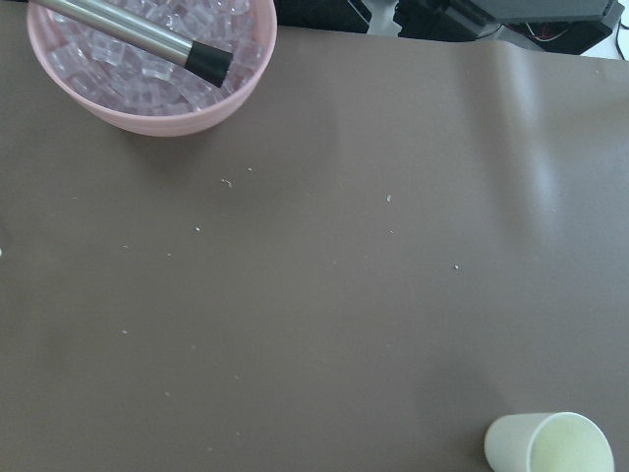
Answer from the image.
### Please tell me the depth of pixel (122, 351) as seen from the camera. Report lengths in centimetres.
36.6 centimetres.

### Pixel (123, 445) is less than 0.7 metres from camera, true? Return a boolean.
True

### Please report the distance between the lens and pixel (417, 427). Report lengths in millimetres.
401 millimetres.

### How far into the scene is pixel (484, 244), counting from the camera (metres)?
0.456 metres.

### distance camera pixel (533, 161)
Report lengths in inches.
19.3 inches.

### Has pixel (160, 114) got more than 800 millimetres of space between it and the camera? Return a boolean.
False

